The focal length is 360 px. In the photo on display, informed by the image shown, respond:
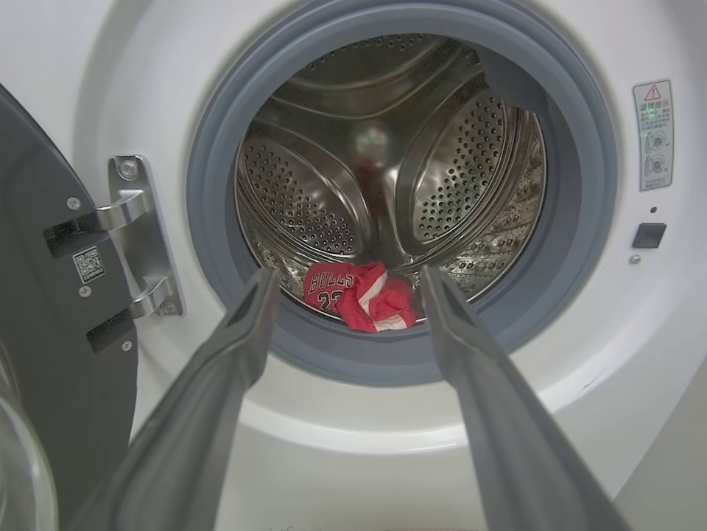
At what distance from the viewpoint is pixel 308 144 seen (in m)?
0.631

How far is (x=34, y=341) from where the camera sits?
0.216 metres

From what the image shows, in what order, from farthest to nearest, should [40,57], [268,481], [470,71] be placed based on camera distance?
[470,71] → [268,481] → [40,57]

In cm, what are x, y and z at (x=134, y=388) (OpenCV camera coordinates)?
(-17.5, 9.8, 29.1)

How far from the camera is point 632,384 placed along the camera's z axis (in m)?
0.358

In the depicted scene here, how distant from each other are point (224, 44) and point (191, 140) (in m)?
0.071

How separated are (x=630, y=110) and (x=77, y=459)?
46.4cm

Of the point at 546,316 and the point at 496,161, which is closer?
the point at 546,316

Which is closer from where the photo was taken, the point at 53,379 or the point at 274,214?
the point at 53,379

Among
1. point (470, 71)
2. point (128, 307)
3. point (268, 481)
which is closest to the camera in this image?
point (128, 307)

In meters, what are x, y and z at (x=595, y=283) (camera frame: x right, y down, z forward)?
(0.218, 0.017, 0.324)

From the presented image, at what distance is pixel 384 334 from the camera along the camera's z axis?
1.424 feet

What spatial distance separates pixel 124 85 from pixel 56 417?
22.6 cm

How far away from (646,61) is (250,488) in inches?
22.25

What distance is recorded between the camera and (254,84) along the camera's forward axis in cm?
24.2

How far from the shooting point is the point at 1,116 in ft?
0.590

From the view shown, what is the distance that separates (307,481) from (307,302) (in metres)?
0.213

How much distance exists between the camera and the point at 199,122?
0.848 feet

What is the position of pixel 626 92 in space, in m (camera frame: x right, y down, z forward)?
(0.191, -0.121, 0.244)

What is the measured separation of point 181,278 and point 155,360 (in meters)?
0.089

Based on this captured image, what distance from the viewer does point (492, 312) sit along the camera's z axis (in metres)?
0.382

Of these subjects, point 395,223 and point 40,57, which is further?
point 395,223

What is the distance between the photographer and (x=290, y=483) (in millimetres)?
439
